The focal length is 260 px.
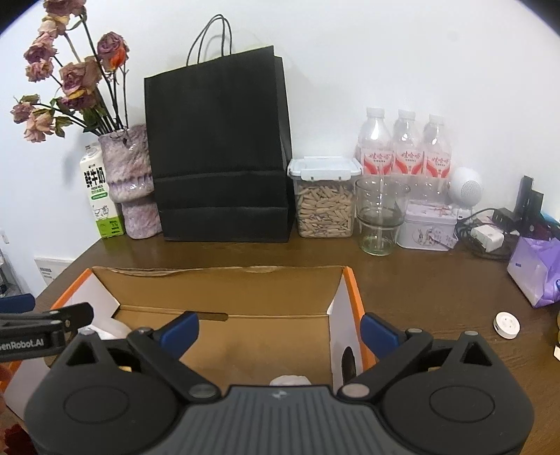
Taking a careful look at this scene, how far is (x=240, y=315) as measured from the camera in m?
0.30

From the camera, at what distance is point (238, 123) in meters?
0.37

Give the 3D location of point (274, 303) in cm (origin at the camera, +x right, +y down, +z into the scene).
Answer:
(-0.7, 5.6, 28.8)

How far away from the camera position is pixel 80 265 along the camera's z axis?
44.5cm

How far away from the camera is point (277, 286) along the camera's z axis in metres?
0.28

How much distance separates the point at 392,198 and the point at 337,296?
233 mm

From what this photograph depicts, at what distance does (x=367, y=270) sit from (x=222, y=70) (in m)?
0.39

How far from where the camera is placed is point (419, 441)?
35 millimetres

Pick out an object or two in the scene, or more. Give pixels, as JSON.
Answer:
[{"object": "purple packet", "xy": [536, 269]}, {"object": "white crumpled wad", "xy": [289, 380]}, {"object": "glass", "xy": [380, 213]}]

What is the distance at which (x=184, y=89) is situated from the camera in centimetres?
35.9

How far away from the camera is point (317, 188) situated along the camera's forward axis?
415 mm

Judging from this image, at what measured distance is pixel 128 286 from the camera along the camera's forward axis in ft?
0.98

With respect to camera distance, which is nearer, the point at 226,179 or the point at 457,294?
the point at 457,294

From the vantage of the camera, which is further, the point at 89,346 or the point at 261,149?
the point at 261,149

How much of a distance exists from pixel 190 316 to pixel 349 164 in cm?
39.5

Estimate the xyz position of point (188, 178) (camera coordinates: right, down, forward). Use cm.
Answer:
(-16.6, -13.4, 43.6)

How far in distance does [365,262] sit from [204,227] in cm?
29.4

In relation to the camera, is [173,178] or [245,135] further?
[173,178]
